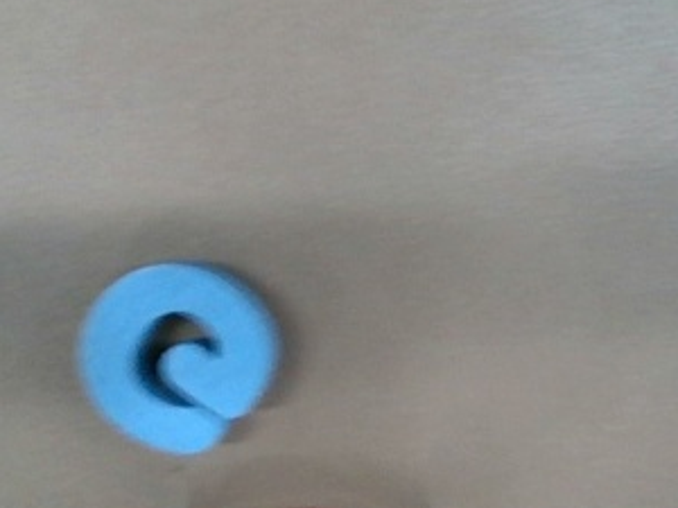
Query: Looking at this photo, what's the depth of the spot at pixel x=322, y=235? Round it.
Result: approximately 0.15 meters
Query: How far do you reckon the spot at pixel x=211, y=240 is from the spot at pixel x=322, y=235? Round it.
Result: approximately 0.02 meters
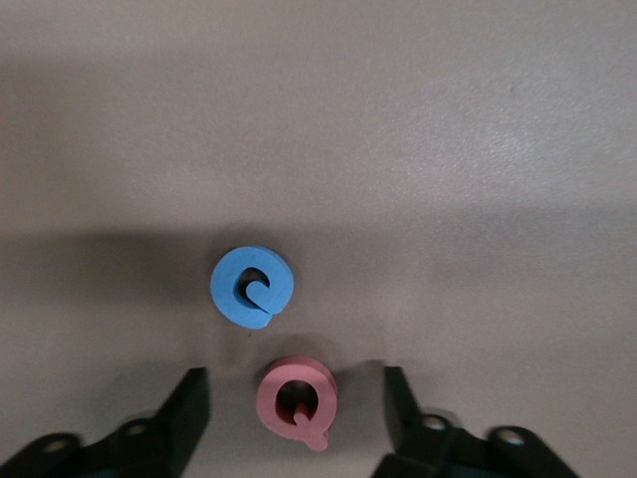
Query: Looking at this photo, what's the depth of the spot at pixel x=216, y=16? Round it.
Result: approximately 0.15 meters
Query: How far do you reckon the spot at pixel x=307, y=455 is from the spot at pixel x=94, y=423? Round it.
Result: approximately 0.10 meters
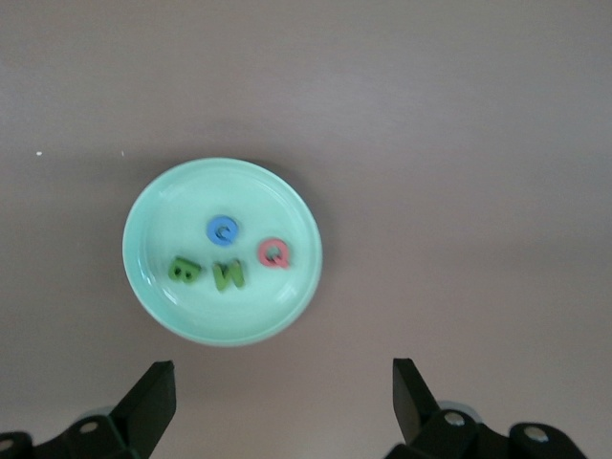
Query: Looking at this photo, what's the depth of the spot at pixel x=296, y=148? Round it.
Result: approximately 0.37 meters
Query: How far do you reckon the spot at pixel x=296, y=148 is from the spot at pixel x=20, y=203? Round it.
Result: approximately 0.29 meters
